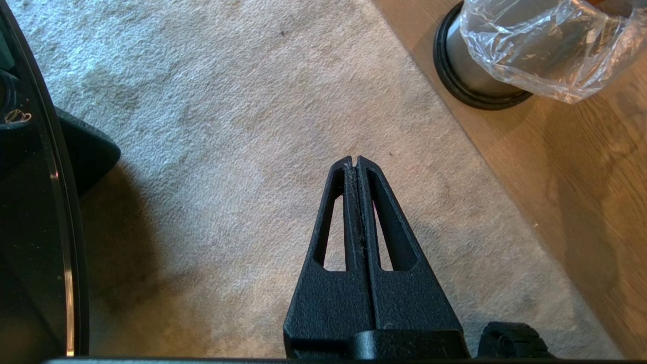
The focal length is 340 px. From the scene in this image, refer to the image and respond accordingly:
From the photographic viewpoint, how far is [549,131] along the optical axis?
0.66 meters

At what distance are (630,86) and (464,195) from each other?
0.40m

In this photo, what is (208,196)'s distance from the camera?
646mm

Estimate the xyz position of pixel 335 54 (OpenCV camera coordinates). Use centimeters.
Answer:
(2.3, -25.0, 66.4)

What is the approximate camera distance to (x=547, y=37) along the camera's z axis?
0.38m

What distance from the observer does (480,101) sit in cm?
64.9

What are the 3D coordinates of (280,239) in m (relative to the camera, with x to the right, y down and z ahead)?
(-0.081, 0.110, 0.642)

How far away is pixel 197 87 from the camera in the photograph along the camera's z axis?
2.162 ft

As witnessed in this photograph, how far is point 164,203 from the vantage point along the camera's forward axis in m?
0.65

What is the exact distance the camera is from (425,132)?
65.7 centimetres

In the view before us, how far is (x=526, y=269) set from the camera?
2.110 feet

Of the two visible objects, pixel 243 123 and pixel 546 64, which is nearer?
pixel 546 64

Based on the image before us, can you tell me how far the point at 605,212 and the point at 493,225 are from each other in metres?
0.23

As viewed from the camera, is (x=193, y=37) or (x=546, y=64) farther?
(x=193, y=37)

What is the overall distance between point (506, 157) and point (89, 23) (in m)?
0.86

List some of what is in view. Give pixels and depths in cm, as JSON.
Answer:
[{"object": "rug", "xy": [228, 150], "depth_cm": 65.1}]

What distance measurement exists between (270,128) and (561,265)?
0.63 meters
